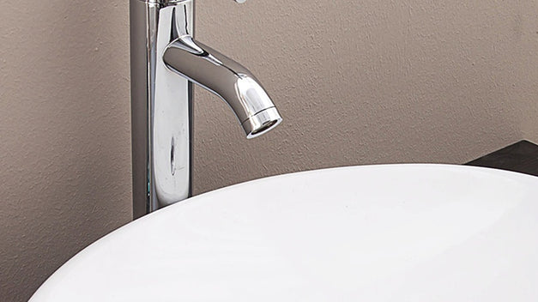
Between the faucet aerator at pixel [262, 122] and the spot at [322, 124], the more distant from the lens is the spot at [322, 124].
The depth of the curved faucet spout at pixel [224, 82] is 99.2 centimetres.
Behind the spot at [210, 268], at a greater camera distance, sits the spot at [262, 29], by 17.0 centimetres.
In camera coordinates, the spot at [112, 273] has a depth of 100.2 centimetres.
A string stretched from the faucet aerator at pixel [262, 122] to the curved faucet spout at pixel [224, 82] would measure 4.4 centimetres.
